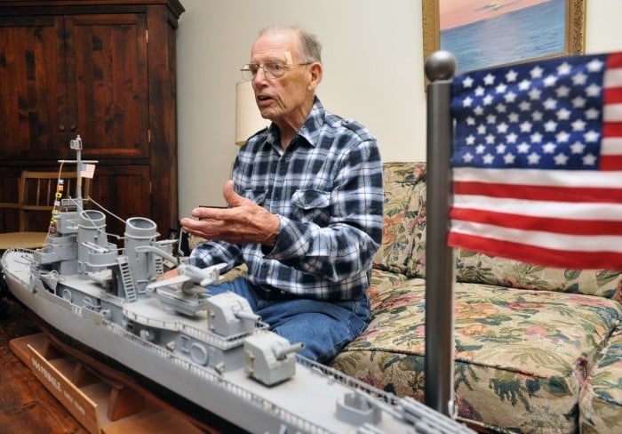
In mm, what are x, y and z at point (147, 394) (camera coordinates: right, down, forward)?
(-346, 376, 1015)

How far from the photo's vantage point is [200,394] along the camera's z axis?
0.86 meters

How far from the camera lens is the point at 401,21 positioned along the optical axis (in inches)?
110

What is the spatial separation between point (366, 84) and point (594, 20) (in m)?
1.24

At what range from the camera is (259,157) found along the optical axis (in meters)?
1.56

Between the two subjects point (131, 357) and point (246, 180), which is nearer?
point (131, 357)

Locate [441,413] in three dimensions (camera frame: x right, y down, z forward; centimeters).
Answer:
(19, 29, 70)

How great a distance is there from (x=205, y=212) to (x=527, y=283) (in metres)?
1.40

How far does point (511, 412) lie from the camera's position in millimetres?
1094

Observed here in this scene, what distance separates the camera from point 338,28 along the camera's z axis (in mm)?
3059

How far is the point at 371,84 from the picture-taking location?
295 cm

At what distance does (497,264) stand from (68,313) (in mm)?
1530

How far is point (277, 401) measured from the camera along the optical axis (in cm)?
76

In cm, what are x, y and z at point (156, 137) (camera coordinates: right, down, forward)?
(-110, -57, 341)

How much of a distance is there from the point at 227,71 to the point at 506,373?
311 centimetres

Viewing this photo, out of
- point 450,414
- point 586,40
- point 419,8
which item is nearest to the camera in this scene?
point 450,414

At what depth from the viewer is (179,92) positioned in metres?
3.89

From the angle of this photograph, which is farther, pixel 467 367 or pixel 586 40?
pixel 586 40

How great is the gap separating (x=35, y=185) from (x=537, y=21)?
3.35 metres

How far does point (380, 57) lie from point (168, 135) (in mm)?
1592

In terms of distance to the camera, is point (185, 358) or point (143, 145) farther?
point (143, 145)

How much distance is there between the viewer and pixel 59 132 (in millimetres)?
3414

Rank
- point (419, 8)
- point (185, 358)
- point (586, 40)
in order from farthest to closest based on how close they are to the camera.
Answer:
point (419, 8)
point (586, 40)
point (185, 358)
